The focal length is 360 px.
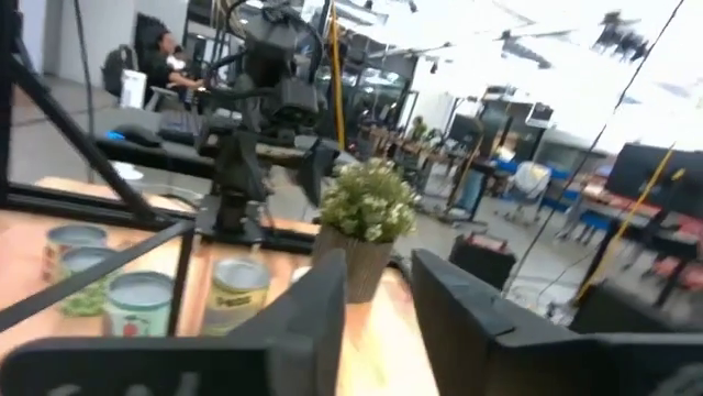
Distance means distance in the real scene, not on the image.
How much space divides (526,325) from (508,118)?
5.153 m

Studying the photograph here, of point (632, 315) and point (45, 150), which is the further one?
point (45, 150)

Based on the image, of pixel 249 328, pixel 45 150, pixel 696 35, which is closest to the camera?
pixel 249 328

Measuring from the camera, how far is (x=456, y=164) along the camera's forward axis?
452.4 centimetres

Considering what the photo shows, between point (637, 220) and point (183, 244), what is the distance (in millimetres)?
2866

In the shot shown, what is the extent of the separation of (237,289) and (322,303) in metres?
0.330

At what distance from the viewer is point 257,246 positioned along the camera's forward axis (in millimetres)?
672

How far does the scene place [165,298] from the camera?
0.341m

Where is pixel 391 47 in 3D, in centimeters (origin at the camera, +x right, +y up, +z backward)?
(58.3, 208.8, -486.0)

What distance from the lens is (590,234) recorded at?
17.029 feet

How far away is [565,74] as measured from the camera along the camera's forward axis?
14.512ft

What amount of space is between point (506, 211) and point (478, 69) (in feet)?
6.694

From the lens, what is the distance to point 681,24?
338.6 cm

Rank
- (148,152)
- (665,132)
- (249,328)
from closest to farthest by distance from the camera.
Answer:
(249,328) < (148,152) < (665,132)

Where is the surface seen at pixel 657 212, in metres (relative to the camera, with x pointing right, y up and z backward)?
(1.939, -0.076, -2.215)

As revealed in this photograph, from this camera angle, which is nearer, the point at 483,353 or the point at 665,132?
the point at 483,353

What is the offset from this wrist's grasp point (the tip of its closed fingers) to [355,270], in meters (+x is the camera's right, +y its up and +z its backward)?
(0.000, -0.093, -0.466)

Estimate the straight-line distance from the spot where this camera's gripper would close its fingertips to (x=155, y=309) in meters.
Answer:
0.303

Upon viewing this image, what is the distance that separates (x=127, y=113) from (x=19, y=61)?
68.2 cm

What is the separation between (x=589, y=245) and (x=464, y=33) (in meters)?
3.578

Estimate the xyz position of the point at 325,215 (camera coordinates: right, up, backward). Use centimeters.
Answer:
(-3.7, -2.3, -57.2)

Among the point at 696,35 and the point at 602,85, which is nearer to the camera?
the point at 696,35

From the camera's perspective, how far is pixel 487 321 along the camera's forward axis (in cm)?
6.4

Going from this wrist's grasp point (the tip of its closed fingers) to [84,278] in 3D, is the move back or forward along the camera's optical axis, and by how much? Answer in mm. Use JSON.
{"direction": "forward", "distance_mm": 79}

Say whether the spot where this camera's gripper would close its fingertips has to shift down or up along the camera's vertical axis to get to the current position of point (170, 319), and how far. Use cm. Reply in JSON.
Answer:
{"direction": "down", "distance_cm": 8.6}

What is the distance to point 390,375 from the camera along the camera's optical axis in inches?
17.95

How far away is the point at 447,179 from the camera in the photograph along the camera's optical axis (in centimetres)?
475.5
